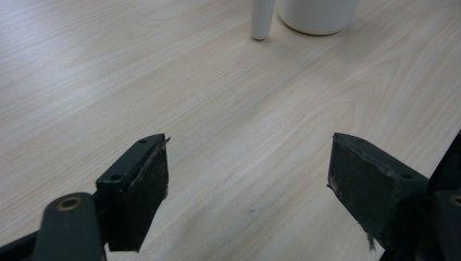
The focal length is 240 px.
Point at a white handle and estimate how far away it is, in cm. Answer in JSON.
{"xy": [258, 13], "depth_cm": 19.6}
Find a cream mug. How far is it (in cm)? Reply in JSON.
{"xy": [318, 17], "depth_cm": 20.4}
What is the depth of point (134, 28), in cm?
22.4
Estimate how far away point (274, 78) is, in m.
0.19
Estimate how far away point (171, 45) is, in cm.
21.0
